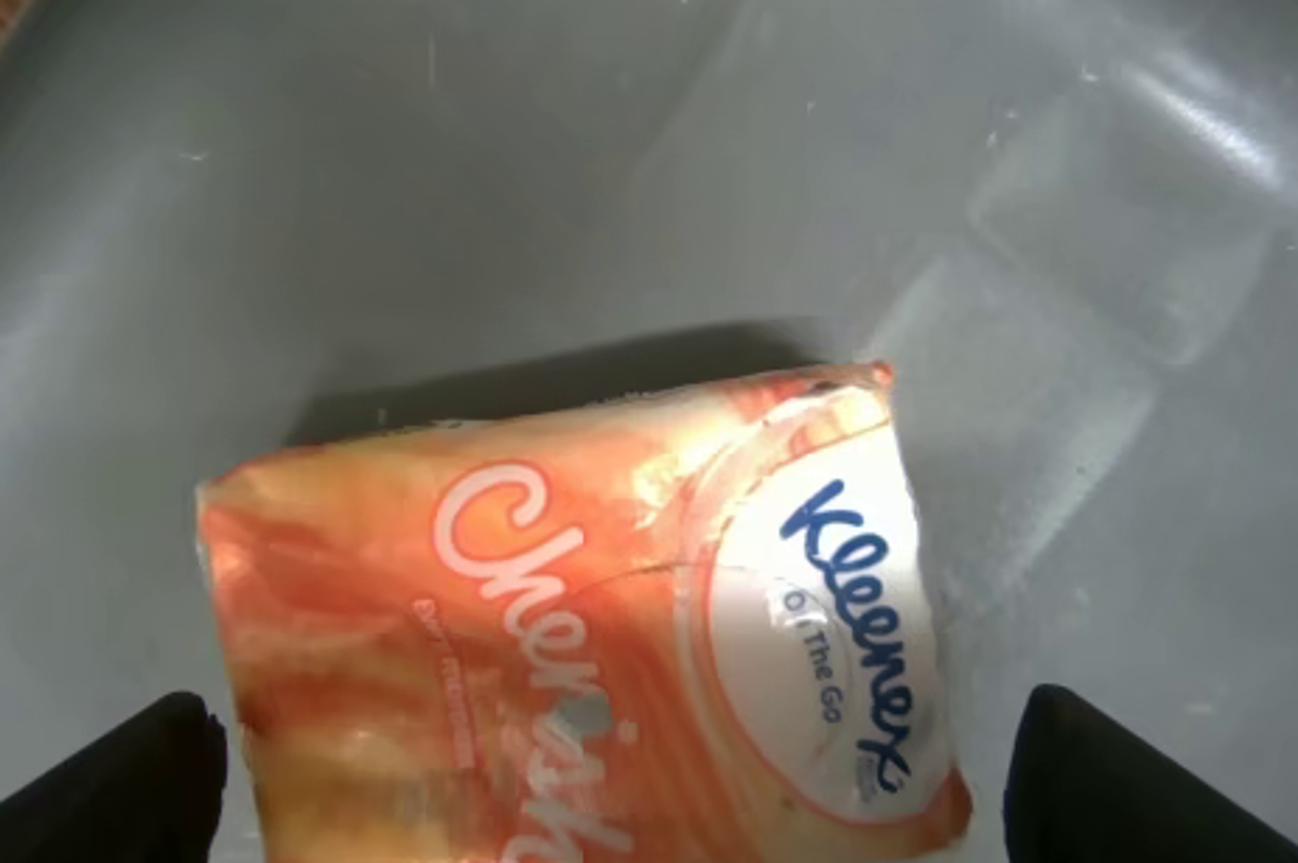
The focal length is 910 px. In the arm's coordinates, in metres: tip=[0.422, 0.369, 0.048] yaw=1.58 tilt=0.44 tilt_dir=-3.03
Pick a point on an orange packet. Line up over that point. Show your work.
Orange packet: at (578, 643)
Going straight down, the gripper lands at: (576, 744)
Error right in the image: about 0.000 m
Error up in the image: about 0.012 m
Image right, in the arm's axes = (cos(yaw), sin(yaw)) = (cos(1.58), sin(1.58)) = (-0.009, 1.000)
Image up, in the arm's axes = (-sin(yaw), cos(yaw)) = (-1.000, -0.009)
Move = error right * image right + error up * image up = 0.000 * (-0.009, 1.000) + 0.012 * (-1.000, -0.009) = (-0.012, 0.000) m
Goal = tip + move = (0.422, 0.369) + (-0.012, 0.000) = (0.410, 0.369) m
Length of the move = sqrt((-0.012)^2 + 0.000^2) = 0.012 m
Lined up already (within 0.02 m)? 0.012 < 0.02, so yes
